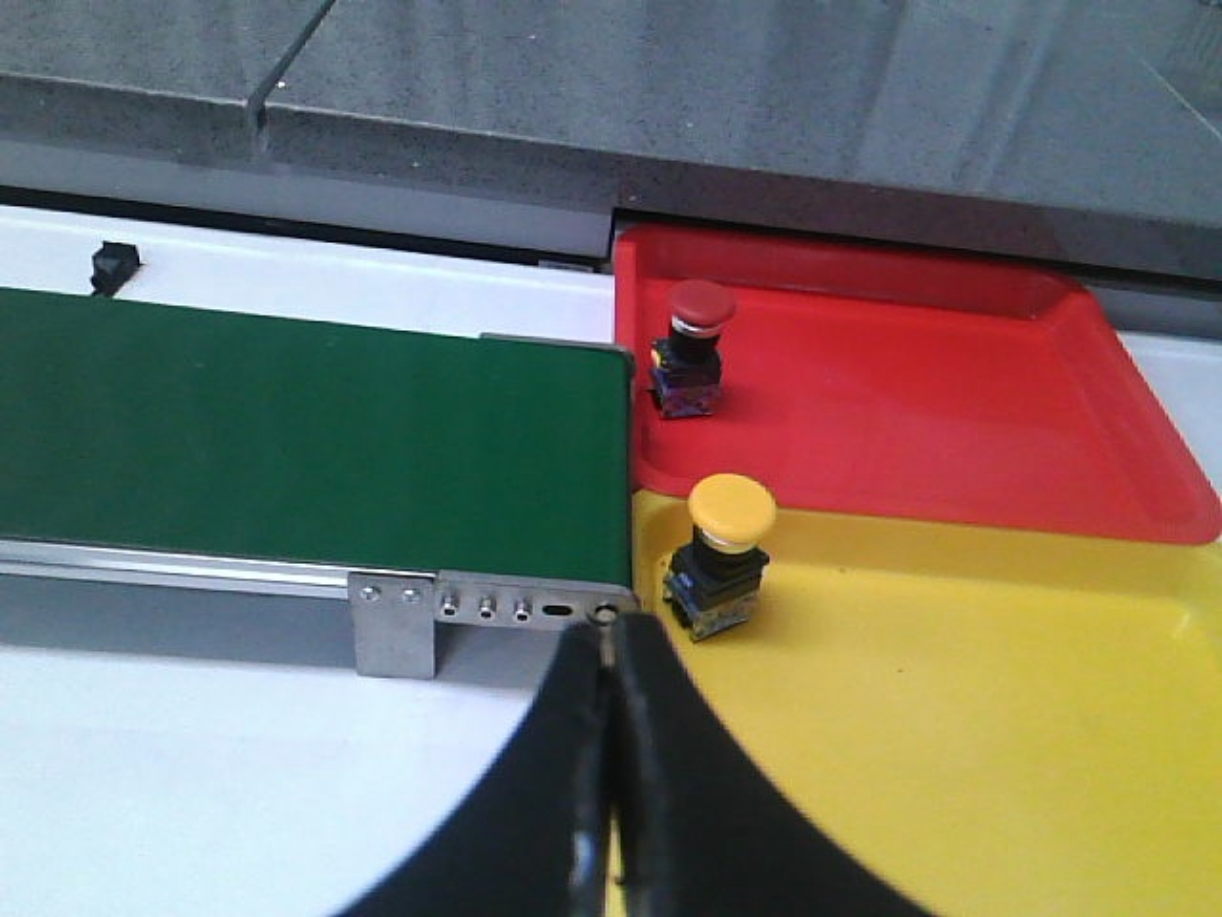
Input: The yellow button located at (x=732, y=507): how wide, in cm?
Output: Roughly 3.6 cm.
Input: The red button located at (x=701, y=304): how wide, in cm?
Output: Roughly 3.5 cm.
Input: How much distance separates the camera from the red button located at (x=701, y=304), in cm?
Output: Roughly 50.3 cm.
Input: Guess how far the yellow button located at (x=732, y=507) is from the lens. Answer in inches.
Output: Roughly 15.7 in.
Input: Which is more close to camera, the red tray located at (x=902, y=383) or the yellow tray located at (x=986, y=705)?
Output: The yellow tray.
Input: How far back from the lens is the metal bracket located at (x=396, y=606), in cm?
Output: Roughly 37.3 cm.
